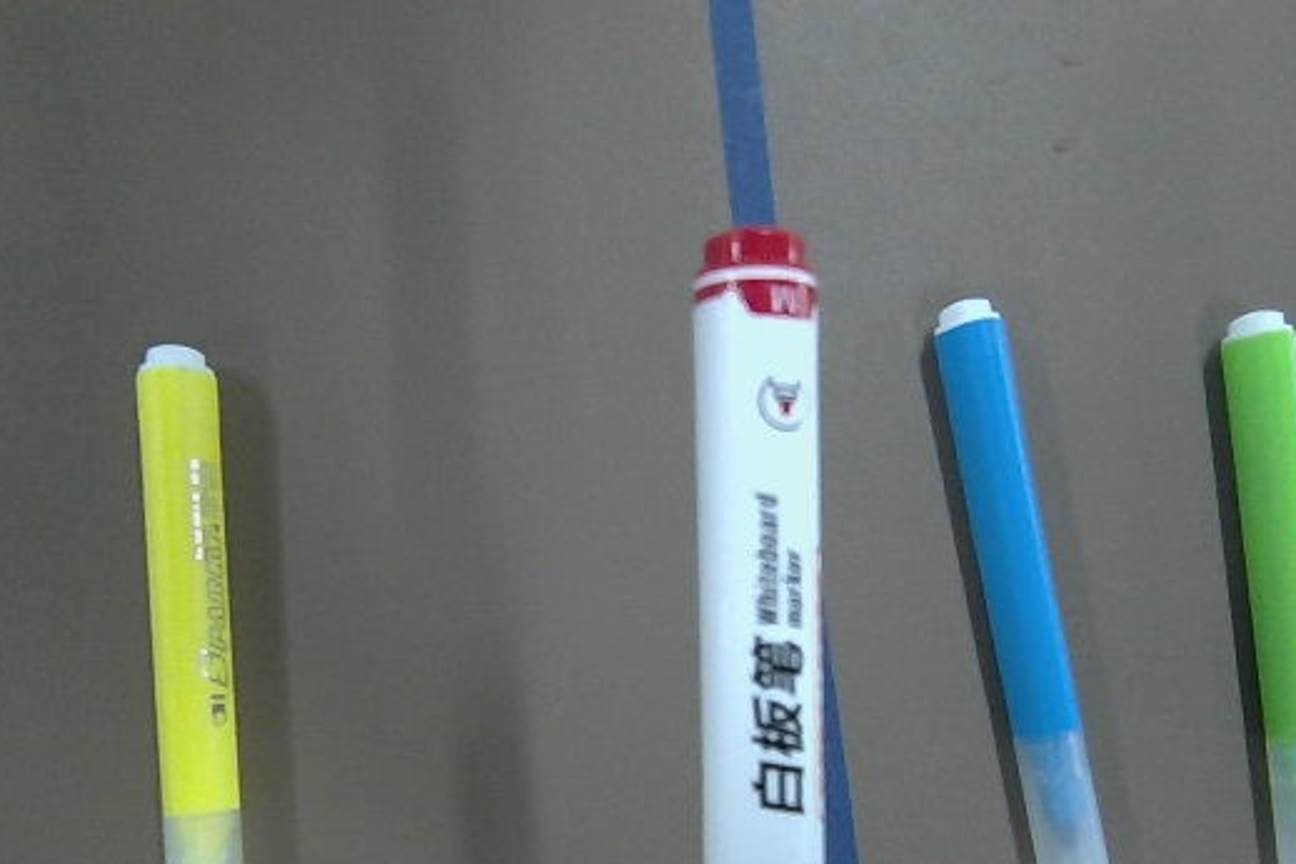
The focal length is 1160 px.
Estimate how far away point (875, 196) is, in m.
0.270
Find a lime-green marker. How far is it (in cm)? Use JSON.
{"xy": [1282, 603], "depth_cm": 26.0}
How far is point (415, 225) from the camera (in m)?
0.261
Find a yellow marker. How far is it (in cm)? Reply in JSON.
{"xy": [196, 650], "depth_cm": 24.1}
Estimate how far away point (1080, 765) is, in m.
0.257
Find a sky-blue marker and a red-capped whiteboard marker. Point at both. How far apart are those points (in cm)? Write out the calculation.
Sky-blue marker: pixel (1012, 603), depth ~ 25.6 cm
Red-capped whiteboard marker: pixel (757, 750), depth ~ 13.7 cm
Offset across the image ~ 6.6 cm
Depth offset = 25.6 - 13.7 = 11.9 cm
Straight-line distance = sqrt(offset across the image**2 + depth offset**2) = sqrt(6.6**2 + 11.9**2) = 13.6 cm
